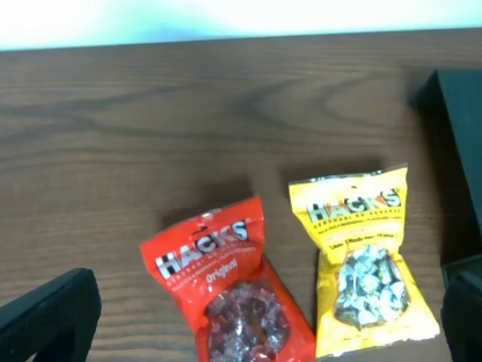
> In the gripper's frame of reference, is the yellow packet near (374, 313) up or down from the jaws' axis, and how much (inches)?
down by 7.9 inches
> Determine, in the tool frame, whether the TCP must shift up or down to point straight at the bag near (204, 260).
down
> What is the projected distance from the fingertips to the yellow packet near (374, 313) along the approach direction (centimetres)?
16.9 centimetres
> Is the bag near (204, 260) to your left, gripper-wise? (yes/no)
yes
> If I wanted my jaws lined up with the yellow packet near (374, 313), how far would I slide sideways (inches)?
right by 3.8 inches
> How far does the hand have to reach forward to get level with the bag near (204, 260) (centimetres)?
18.1 centimetres
